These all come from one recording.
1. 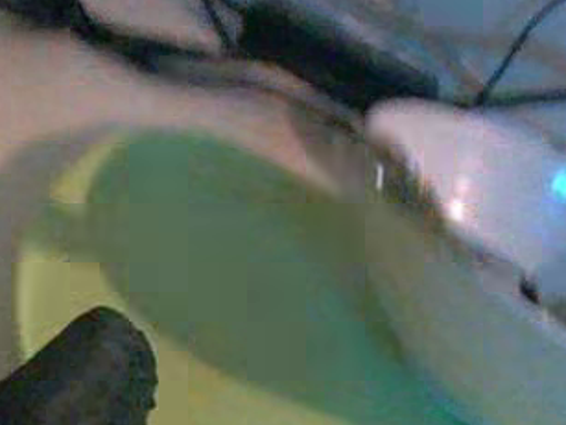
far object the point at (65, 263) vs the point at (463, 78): The point at (463, 78).
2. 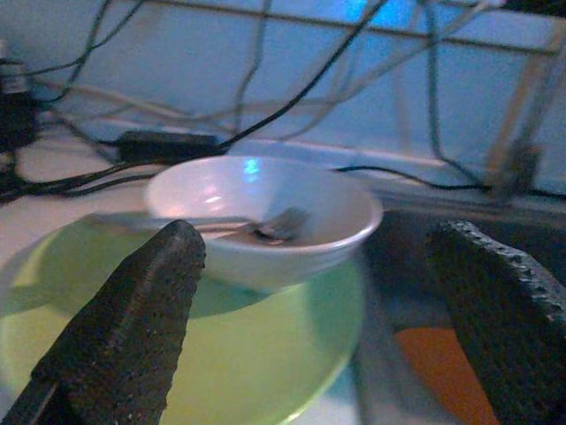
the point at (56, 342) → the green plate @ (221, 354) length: 0.154m.
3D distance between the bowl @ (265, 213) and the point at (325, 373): 0.150m.
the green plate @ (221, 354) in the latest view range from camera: 0.204m.
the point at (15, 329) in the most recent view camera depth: 0.193m.
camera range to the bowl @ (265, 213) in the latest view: 0.307m.
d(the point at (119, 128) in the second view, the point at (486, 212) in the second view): 0.525m.
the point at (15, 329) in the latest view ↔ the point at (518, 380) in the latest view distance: 0.230m.
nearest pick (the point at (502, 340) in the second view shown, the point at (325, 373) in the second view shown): The point at (502, 340) in the second view shown.
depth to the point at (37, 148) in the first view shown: 0.276m.
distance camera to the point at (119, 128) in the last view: 0.512m.
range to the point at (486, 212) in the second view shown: 0.477m.
